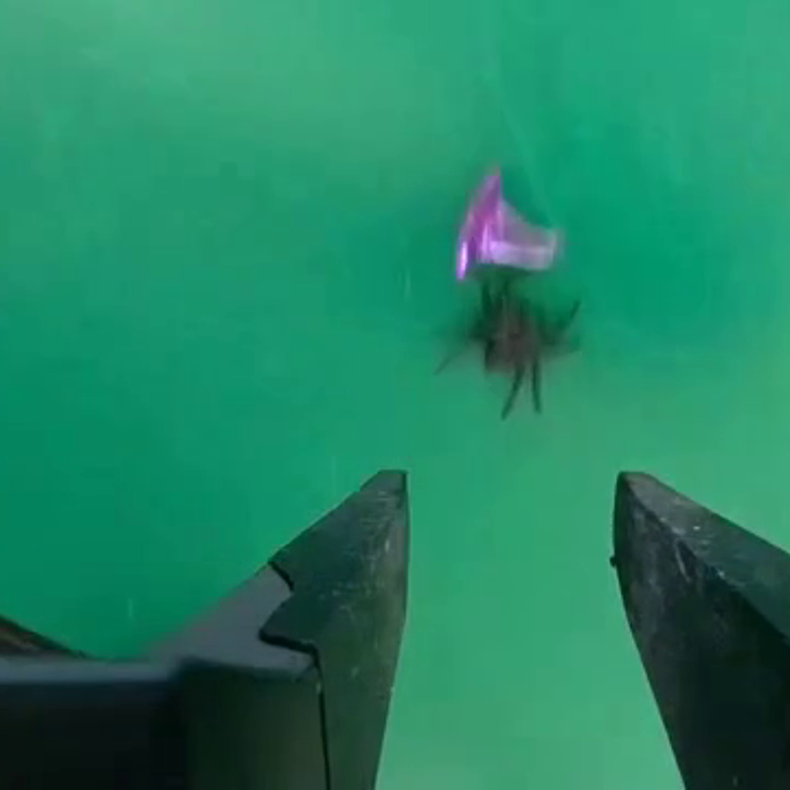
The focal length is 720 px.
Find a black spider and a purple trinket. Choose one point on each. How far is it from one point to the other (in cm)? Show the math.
Black spider: at (516, 334), depth ≈ 16.5 cm
Purple trinket: at (499, 229), depth ≈ 15.7 cm
Offset across the image ≈ 2.3 cm
Depth offset = 16.5 - 15.7 = 0.8 cm
Total distance = √(offset across the image² + depth offset²) = √(2.3² + 0.8²) = 2.4 cm
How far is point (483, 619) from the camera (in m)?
0.192
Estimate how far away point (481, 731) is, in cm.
20.4
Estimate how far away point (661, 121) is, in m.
0.147
